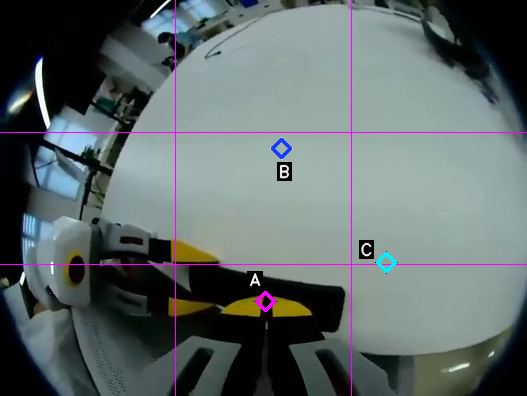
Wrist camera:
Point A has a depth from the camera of 4.0 inches.
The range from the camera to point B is 5.9 inches.
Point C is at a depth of 3.6 inches.
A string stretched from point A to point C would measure 3.3 inches.
